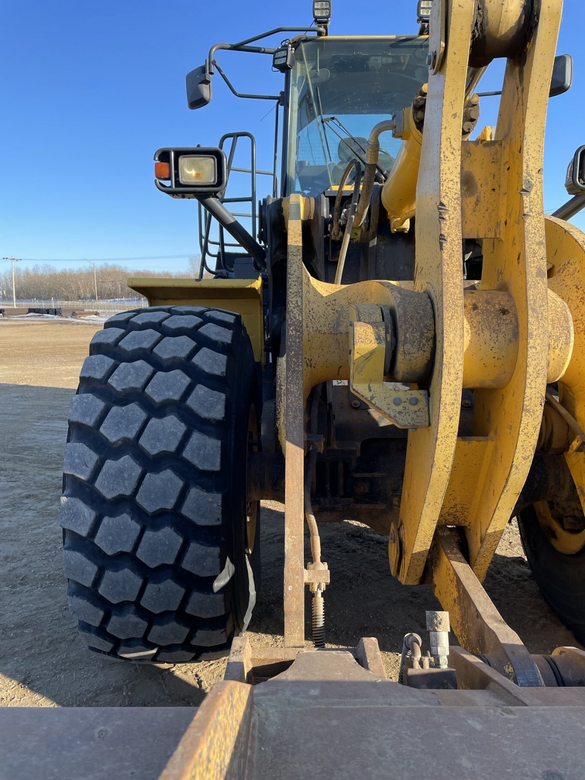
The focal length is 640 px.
Which sits further from the lens, the wheel rim seen at (250, 504) or the mirror arm seen at (253, 48)?
=> the mirror arm
Camera-wise, the loader cab seen at (344, 104) or the black rubber tire seen at (161, 487), which is closer?
=> the black rubber tire
Which one's nearer, pixel (328, 486) or pixel (221, 452)?
=> pixel (221, 452)
If you measured from the camera, would pixel (339, 477) or pixel (383, 268) be closer?
=> pixel (339, 477)
